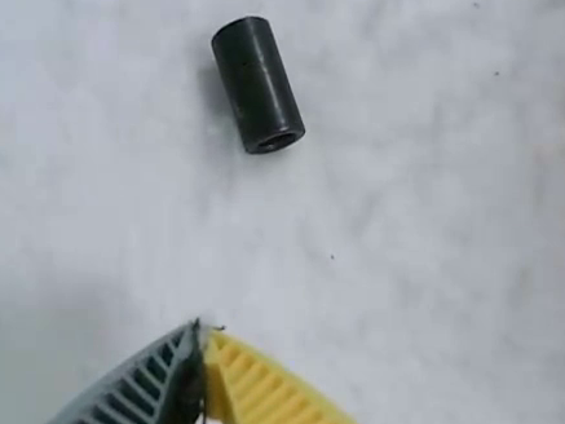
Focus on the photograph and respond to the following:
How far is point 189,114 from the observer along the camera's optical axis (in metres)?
0.173

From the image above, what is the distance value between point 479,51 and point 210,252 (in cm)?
10.0

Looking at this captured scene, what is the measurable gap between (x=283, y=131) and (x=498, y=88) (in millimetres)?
67

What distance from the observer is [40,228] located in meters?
0.164

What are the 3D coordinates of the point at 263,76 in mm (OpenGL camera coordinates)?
(-5, 37, -162)

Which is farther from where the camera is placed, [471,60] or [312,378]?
[471,60]

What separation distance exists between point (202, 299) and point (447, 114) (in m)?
0.090

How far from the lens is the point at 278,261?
0.545 ft

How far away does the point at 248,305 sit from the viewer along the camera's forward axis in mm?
163

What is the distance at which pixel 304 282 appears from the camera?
0.165 metres

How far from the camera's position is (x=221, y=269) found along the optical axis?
16.5 cm

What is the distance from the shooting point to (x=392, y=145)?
0.572 ft

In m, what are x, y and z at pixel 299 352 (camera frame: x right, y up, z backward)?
(0.005, -0.039, -0.161)

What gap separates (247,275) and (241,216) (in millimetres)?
17

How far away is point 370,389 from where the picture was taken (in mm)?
161

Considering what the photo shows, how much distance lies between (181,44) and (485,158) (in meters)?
0.095

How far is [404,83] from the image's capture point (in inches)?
7.01

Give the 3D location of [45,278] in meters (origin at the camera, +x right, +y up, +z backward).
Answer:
(-0.067, -0.019, -0.161)
